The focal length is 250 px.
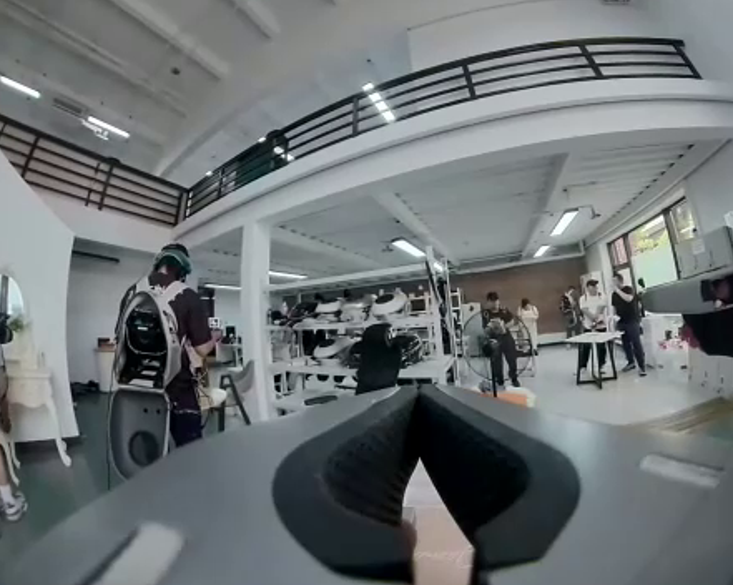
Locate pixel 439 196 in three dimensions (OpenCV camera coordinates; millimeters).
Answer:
(903, -1215, 2923)

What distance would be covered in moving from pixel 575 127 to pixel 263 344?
140.66 inches

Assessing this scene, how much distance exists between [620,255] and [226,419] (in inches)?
302.24

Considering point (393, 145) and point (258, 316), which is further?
point (258, 316)

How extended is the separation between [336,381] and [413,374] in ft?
4.62

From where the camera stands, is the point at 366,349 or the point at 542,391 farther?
the point at 542,391

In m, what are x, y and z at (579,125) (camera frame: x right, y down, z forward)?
(1.540, -1.237, 1.184)

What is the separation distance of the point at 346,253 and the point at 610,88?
4.77 m

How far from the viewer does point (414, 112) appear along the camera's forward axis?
2092mm

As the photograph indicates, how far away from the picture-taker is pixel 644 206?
2.35m

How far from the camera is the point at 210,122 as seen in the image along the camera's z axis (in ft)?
13.76

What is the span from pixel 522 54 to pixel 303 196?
107.07 inches

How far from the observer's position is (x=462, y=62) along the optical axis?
179.3cm

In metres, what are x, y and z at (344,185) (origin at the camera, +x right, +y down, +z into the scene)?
(-0.222, -0.973, 2.188)

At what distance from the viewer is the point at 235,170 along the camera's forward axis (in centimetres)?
342.0

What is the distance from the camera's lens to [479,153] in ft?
5.21

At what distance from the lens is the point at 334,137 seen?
8.726ft

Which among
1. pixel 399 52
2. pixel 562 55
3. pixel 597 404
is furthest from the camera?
pixel 399 52

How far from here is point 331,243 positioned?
15.586 ft

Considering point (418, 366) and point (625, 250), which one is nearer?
point (418, 366)

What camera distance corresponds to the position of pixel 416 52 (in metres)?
2.21

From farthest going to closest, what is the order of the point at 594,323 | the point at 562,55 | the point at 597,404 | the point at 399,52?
the point at 399,52
the point at 594,323
the point at 597,404
the point at 562,55

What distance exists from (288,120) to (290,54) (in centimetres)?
230.6
